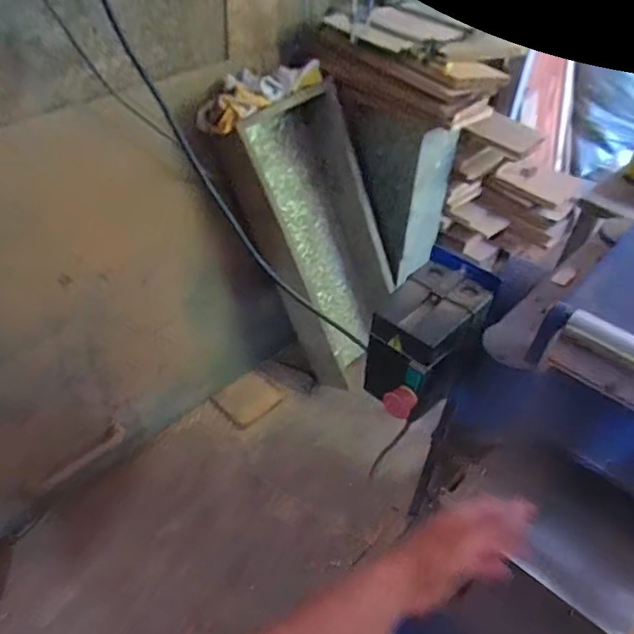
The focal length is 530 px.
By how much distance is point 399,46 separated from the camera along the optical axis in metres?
1.384

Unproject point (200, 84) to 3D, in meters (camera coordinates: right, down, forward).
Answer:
(-0.287, -0.558, 1.405)

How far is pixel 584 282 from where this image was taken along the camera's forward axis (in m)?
0.718

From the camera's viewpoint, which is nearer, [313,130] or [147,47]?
[147,47]

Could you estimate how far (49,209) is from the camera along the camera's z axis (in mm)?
1339

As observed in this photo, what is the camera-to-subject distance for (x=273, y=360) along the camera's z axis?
1781mm

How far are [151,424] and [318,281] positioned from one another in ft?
2.245

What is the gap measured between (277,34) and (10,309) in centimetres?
101.3

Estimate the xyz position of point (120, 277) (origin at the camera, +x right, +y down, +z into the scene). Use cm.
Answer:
(-53.6, -9.6, 147.1)

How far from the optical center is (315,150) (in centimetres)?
157.8

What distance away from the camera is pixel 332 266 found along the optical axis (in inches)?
67.98

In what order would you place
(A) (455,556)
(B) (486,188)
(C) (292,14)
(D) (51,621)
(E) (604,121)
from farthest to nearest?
(E) (604,121) > (B) (486,188) > (C) (292,14) > (D) (51,621) > (A) (455,556)

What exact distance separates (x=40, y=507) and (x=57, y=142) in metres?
0.933

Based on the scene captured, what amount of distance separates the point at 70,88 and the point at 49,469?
0.945 meters

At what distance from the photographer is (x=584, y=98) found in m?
2.504

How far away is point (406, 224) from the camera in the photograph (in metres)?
1.632

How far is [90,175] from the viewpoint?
1.335m

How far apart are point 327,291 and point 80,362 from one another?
30.49 inches

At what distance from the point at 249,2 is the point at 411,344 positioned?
116.8cm

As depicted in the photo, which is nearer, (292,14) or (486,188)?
(292,14)

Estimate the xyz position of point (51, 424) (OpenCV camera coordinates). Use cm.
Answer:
(-73.2, 30.3, 142.0)

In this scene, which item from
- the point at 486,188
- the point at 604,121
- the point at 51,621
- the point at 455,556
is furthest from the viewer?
the point at 604,121
